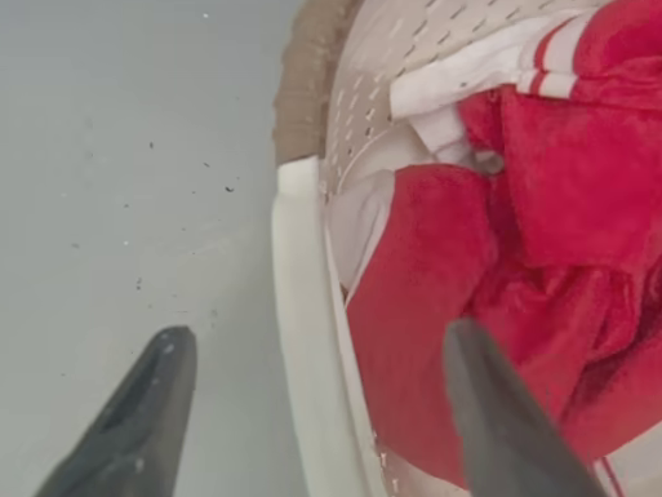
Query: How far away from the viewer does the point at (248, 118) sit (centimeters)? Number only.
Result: 29.9
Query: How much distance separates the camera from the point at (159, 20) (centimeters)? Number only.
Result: 30.3
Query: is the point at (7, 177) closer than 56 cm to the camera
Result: yes
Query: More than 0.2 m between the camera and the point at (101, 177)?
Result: yes
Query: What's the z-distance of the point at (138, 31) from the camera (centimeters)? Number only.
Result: 30.2
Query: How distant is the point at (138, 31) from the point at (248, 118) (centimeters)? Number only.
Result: 6.5
